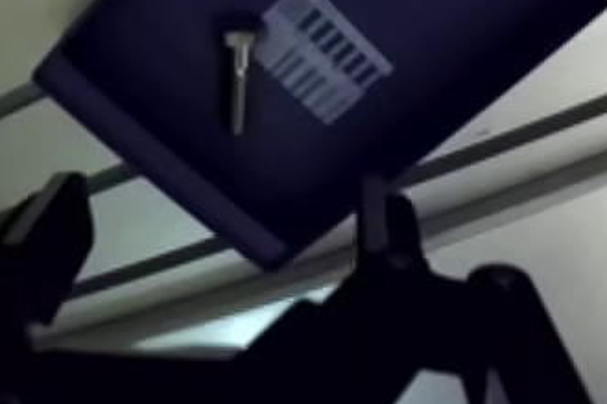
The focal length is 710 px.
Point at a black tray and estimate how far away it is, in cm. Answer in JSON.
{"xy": [410, 30], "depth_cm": 26.5}
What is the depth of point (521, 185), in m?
0.308
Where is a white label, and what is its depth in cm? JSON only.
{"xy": [316, 54], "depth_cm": 26.8}
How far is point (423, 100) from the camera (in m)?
0.278
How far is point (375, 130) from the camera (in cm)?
28.3
